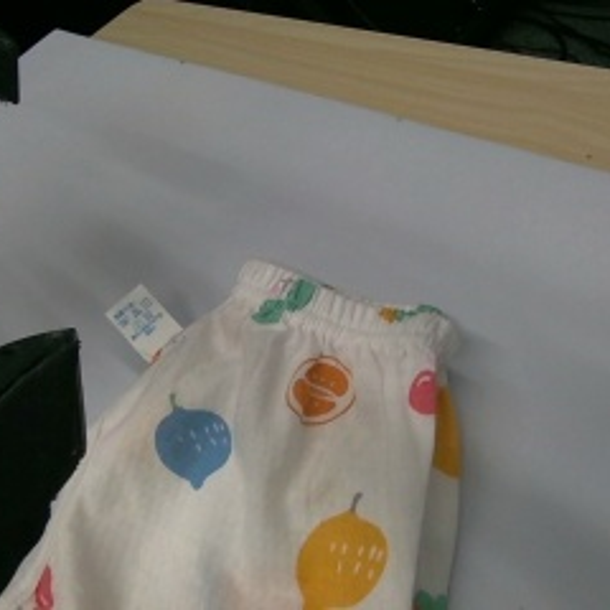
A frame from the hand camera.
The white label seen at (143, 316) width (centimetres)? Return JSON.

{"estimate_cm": 2.7}

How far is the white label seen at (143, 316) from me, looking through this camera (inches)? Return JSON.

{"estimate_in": 9.6}

